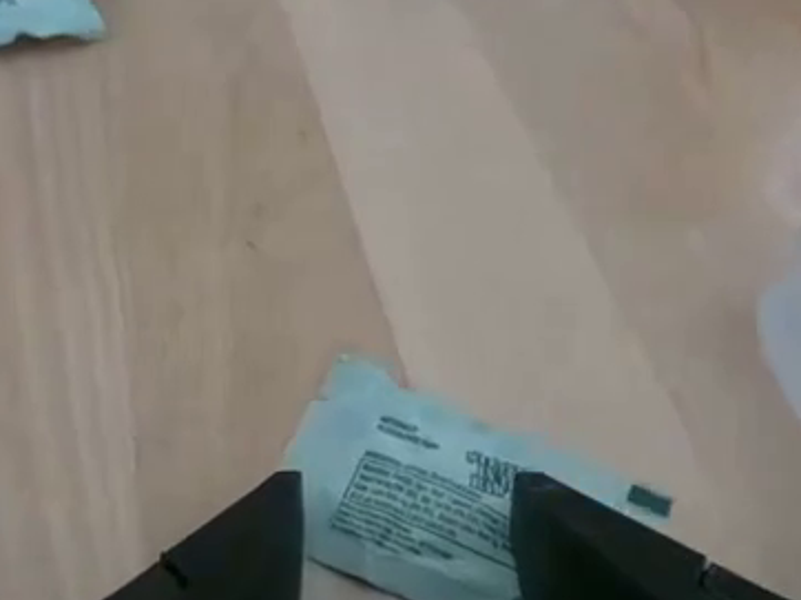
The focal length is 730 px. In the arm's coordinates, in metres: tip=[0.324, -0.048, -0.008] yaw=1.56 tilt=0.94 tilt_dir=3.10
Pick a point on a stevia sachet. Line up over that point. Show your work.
Stevia sachet: pixel (476, 508)
Spot straight below the gripper: (396, 524)
Error right in the picture ≈ 0.013 m
Error up in the picture ≈ 0.003 m
Picture right, in the arm's axes = (cos(yaw), sin(yaw)) = (cos(1.56), sin(1.56)) = (0.011, 1.000)
Picture up, in the arm's axes = (-sin(yaw), cos(yaw)) = (-1.000, 0.011)
Move = error right × picture right + error up × picture up = 0.013 × (0.011, 1.000) + 0.003 × (-1.000, 0.011) = (-0.003, 0.013) m
New position = tip + move = (0.324, -0.048) + (-0.003, 0.013) = (0.321, -0.035) m
Length of the move = √((-0.003)² + 0.013²) = 0.013 m
Already lined up (within 0.02 m)? 0.013 < 0.02, so yes
